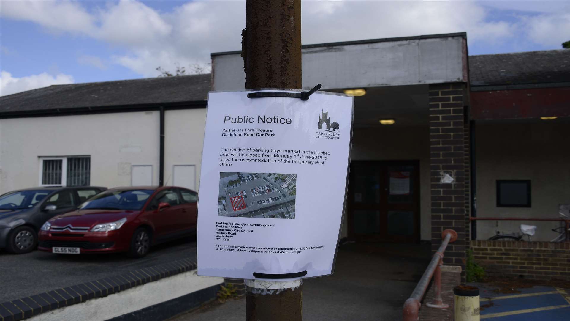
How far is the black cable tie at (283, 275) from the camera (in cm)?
226.1
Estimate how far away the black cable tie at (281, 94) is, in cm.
234.6
